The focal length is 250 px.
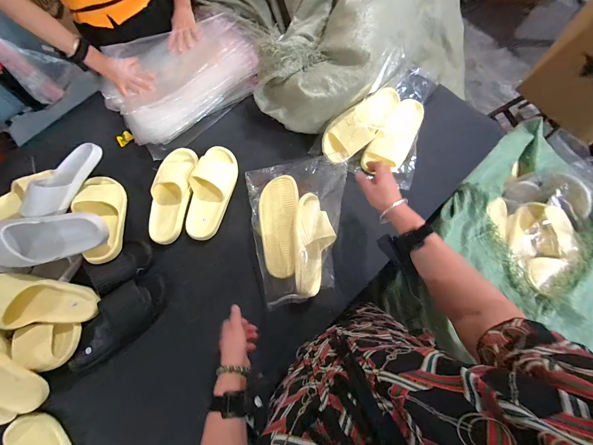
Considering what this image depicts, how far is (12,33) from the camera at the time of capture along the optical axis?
3.319 feet

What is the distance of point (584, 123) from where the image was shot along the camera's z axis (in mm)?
1020

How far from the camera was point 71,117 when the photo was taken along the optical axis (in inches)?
31.28

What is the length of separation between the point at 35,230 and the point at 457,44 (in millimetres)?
1419

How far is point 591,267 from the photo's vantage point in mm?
711

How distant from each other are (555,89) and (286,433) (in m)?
1.503

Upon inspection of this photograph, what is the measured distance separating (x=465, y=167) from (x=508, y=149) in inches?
9.33

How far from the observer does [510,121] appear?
1.363m

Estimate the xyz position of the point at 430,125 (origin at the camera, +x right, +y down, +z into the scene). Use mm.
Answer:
(369, -269, 699)

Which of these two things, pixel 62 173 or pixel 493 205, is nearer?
pixel 62 173

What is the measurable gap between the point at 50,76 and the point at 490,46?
93.98 inches

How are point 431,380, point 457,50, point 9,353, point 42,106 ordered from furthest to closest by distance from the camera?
point 42,106, point 457,50, point 9,353, point 431,380

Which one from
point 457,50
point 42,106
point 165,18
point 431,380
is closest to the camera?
point 431,380

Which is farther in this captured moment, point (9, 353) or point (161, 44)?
point (161, 44)

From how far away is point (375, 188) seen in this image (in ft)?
1.672

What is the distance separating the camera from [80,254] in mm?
613

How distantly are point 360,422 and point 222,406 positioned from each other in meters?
0.267

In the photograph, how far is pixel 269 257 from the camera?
0.634m

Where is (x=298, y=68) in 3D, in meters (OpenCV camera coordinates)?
(0.005, -0.391, 0.642)

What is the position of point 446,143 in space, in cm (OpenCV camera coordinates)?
(41.1, -21.7, 69.4)

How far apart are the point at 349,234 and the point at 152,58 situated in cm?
80.0

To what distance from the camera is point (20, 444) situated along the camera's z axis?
567 mm

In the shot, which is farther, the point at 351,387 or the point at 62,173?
the point at 62,173
